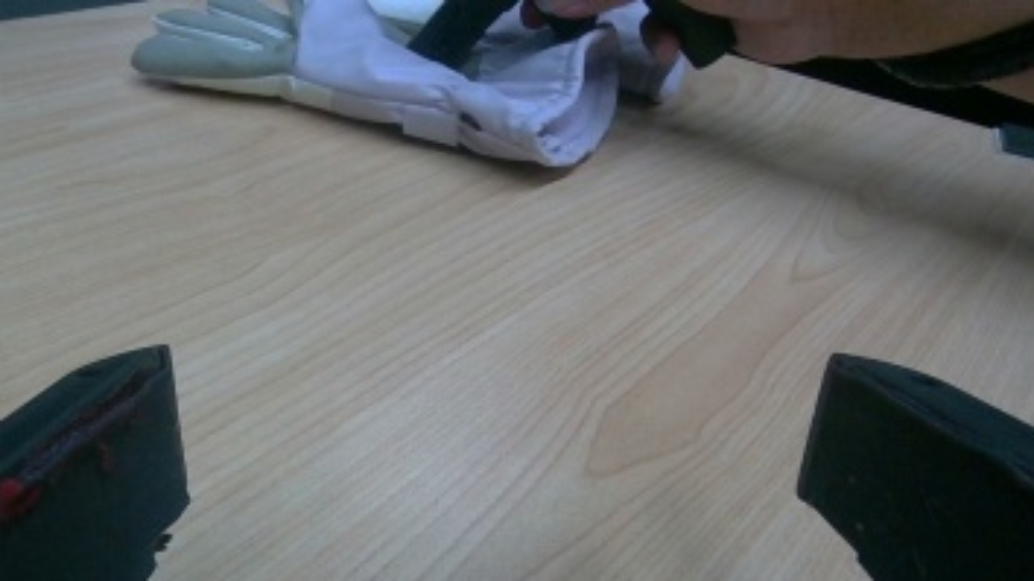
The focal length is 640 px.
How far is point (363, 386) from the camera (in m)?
0.176
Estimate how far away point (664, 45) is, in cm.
29.2
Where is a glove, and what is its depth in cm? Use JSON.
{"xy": [325, 59], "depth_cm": 29.8}
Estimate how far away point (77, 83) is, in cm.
33.5
